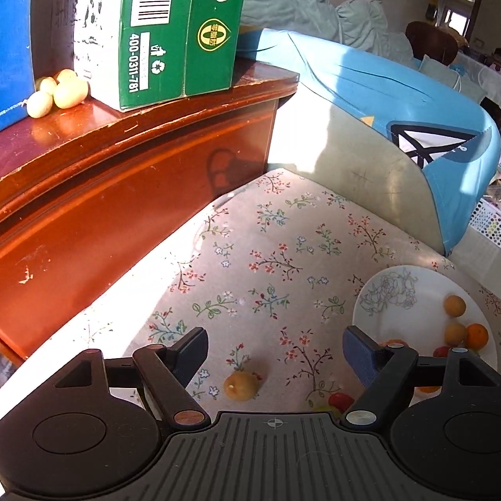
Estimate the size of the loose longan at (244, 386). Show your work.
Real span ≈ 2.9 cm
Opposite edges: (224, 380), (258, 391)
Span in the image = sqrt((258 - 224)^2 + (391 - 380)^2) = 36 px
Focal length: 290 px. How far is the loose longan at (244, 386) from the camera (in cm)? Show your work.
Depth = focal length * real span / span in the image = 290 * 2.9 / 36 = 23.4 cm
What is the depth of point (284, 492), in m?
0.040
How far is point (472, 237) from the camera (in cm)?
107.7
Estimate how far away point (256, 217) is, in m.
0.374
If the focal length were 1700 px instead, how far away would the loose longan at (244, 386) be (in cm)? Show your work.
Depth = focal length * real span / span in the image = 1700 * 2.9 / 36 = 136.9 cm
